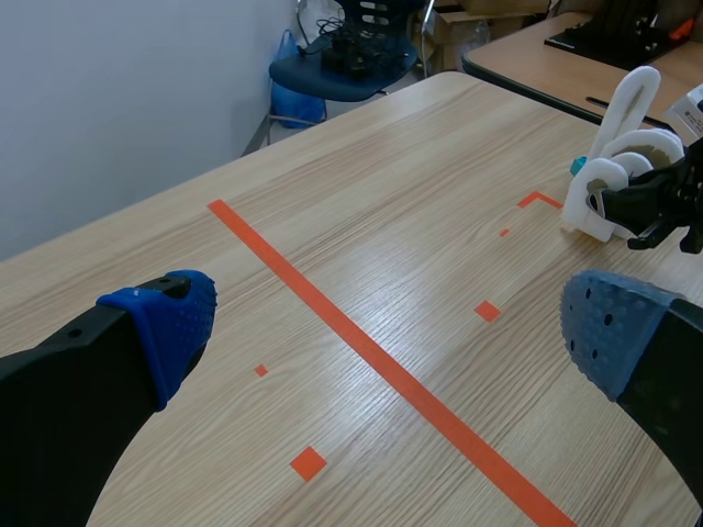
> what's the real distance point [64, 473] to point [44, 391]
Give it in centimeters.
1.5
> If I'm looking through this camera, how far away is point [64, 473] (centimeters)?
6.8
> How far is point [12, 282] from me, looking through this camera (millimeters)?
436
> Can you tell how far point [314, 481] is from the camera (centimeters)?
30.9
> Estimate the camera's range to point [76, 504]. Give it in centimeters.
7.1
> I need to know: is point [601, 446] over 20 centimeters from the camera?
yes
